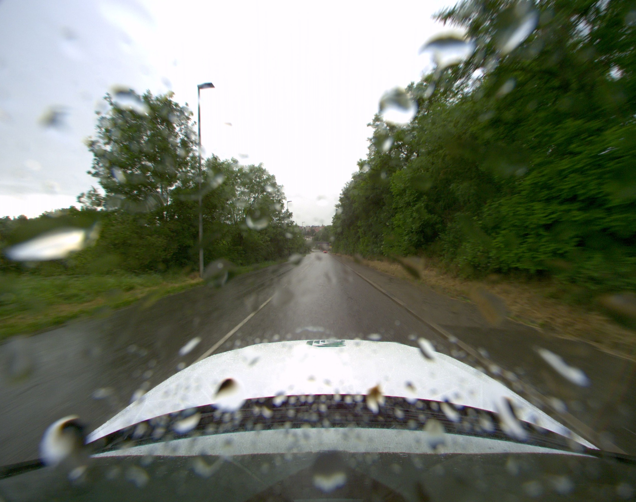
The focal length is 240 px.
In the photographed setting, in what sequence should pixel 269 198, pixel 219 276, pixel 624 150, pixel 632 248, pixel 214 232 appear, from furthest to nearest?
1. pixel 269 198
2. pixel 214 232
3. pixel 219 276
4. pixel 632 248
5. pixel 624 150

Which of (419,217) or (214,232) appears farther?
(214,232)

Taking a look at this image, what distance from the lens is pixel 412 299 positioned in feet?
22.4

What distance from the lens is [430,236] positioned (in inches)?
506

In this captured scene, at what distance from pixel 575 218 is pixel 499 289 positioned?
258cm

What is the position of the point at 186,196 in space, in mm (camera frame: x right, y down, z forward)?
(-6680, -2602, 11721)

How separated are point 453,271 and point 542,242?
12.8 feet

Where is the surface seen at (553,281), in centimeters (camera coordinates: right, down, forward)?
(530, 72, 547)

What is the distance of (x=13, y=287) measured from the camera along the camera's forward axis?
21.0 ft

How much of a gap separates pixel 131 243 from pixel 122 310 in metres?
5.74

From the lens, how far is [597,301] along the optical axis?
14.6 ft

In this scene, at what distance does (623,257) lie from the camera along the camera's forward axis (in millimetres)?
4100

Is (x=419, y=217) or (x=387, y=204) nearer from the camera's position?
(x=419, y=217)

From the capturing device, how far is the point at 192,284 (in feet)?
34.8

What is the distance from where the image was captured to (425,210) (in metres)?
11.9

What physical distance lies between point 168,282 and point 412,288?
10.6 m

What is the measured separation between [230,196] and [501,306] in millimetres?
14690

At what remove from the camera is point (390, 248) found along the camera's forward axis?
18366 mm

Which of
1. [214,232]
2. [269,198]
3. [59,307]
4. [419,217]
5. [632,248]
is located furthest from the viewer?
[269,198]

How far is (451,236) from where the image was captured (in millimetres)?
9872

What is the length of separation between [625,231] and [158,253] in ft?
48.7

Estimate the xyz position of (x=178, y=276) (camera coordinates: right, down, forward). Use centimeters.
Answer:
(-705, 132, 1168)

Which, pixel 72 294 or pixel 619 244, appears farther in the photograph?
pixel 72 294
